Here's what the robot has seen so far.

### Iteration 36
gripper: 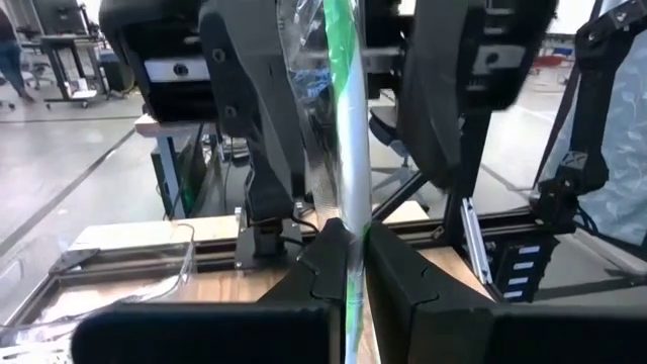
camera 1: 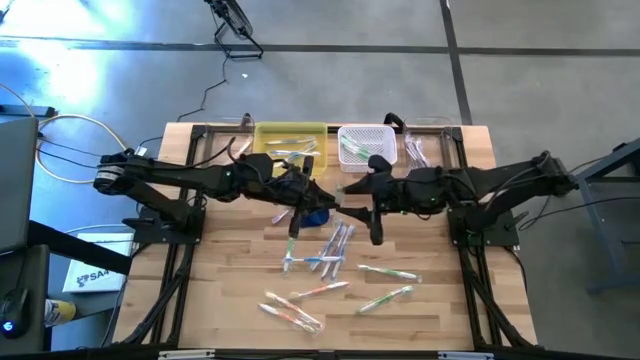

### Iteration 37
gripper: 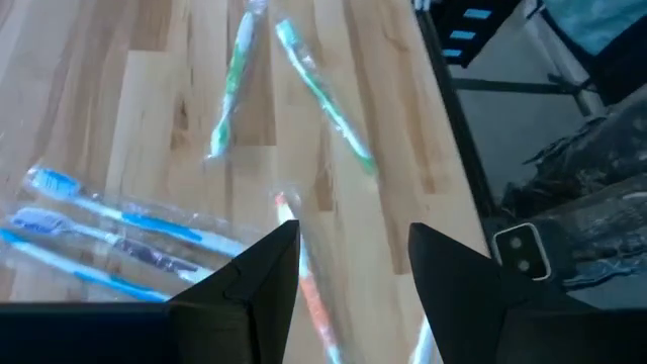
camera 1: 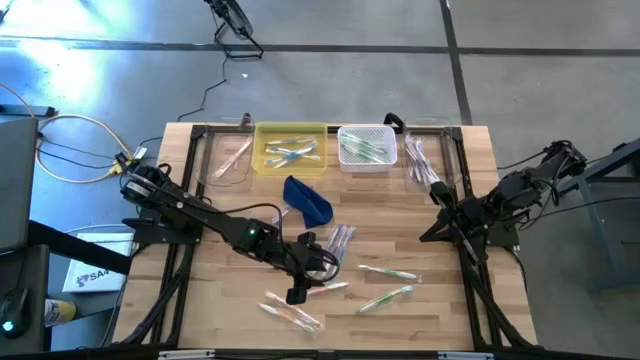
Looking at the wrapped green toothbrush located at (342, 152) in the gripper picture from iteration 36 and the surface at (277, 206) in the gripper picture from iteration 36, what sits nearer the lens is the wrapped green toothbrush located at (342, 152) in the gripper picture from iteration 36.
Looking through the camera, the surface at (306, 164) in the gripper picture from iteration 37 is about 0.3 m away.
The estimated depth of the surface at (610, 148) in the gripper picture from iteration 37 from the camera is 0.7 m.
